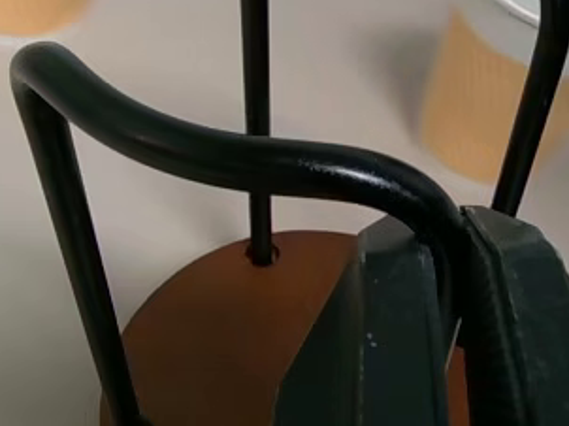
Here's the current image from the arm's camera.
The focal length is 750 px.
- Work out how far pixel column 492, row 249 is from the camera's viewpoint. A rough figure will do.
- 3 inches.
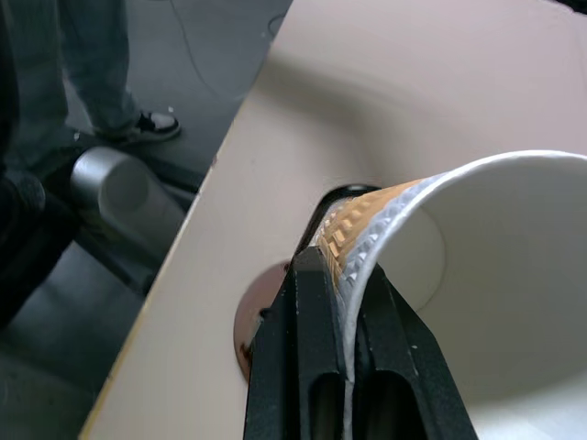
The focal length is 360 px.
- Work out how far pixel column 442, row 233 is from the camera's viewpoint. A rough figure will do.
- 5 inches.
